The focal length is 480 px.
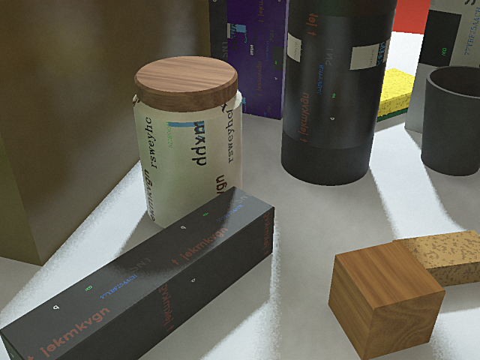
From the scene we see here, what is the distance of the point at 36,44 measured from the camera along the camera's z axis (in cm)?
31.6

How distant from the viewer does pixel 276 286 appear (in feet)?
1.12

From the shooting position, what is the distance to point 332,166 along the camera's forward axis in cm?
43.7

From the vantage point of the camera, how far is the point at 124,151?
1.494ft

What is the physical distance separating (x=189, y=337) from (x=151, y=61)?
0.28 meters

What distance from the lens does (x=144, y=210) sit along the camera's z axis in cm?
41.8

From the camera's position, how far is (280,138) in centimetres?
52.6

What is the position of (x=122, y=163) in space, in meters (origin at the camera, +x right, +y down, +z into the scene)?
(-0.111, -0.016, 0.455)

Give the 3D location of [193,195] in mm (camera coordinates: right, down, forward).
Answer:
(-35, 12, 362)

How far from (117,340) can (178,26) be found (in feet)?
1.20

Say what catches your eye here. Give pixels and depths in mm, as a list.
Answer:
- block (384, 299): 271 mm
- cup (451, 121): 429 mm

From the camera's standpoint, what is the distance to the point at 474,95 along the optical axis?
47.4cm

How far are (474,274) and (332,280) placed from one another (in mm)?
109

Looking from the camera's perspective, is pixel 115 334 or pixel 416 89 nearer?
pixel 115 334

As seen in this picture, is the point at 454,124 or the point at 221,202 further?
the point at 454,124

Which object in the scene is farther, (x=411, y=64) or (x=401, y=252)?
(x=411, y=64)

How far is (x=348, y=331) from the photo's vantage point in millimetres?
303

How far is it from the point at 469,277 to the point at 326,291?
10.2 centimetres
